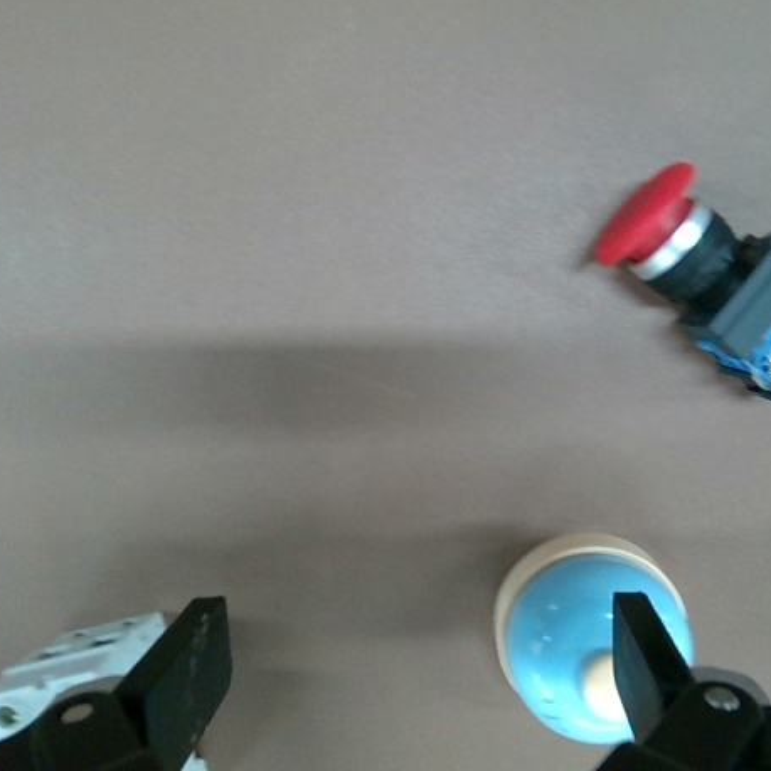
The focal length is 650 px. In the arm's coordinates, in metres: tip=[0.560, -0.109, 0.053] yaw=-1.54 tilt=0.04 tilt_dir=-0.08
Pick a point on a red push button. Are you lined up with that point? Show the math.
Red push button: at (729, 285)
Going straight down, the gripper lands at: (429, 529)
Error right in the picture ≈ 0.092 m
Error up in the picture ≈ 0.080 m
Picture right, in the arm's axes = (cos(yaw), sin(yaw)) = (cos(-1.54), sin(-1.54)) = (0.031, -1.000)
Picture up, in the arm's axes = (-sin(yaw), cos(yaw)) = (1.000, 0.031)
Move = error right × picture right + error up × picture up = 0.092 × (0.031, -1.000) + 0.080 × (1.000, 0.031) = (0.083, -0.090) m
New position = tip + move = (0.560, -0.109) + (0.083, -0.090) = (0.643, -0.199) m
Length of the move = √(0.083² + (-0.090)²) = 0.122 m
Lined up (within 0.02 m)? 0.122 ≥ 0.02, so no
